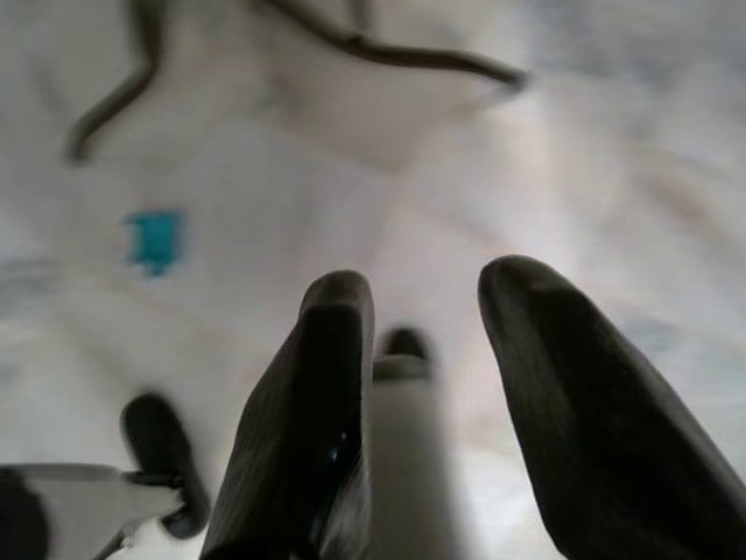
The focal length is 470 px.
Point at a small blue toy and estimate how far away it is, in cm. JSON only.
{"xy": [159, 230], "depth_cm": 62.6}
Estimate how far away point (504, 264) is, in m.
0.097
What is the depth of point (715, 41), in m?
0.697
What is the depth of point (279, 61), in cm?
67.8
